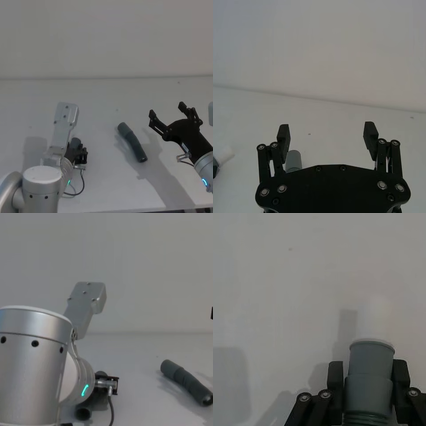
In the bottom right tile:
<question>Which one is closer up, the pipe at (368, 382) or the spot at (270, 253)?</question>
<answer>pipe at (368, 382)</answer>
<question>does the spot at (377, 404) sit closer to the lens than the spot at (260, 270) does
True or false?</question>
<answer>True</answer>
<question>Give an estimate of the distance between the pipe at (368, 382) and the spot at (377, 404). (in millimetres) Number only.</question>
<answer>13</answer>
